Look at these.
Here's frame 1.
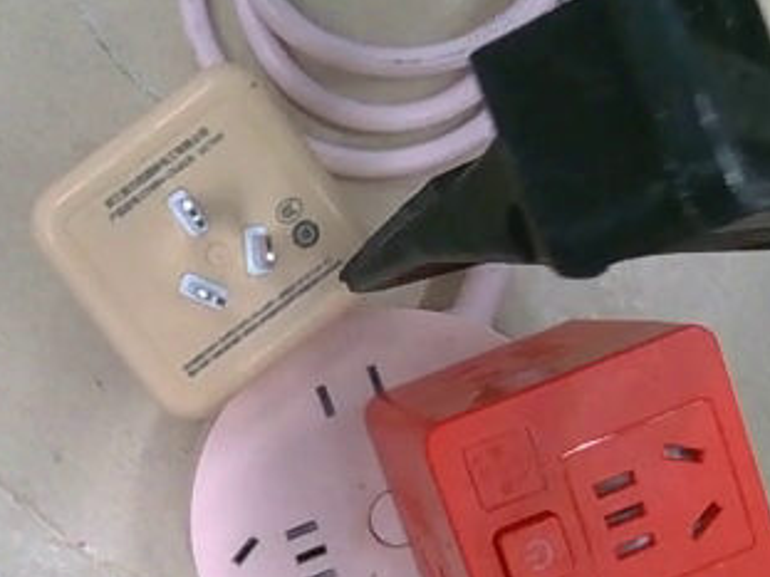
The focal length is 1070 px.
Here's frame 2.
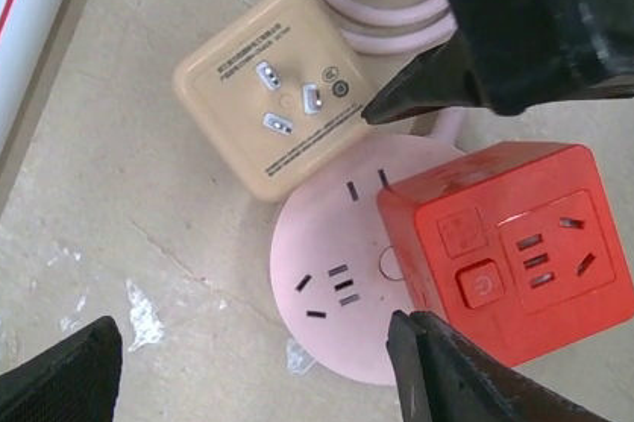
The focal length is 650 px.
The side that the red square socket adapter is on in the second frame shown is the right.
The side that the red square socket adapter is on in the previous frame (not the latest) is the right.
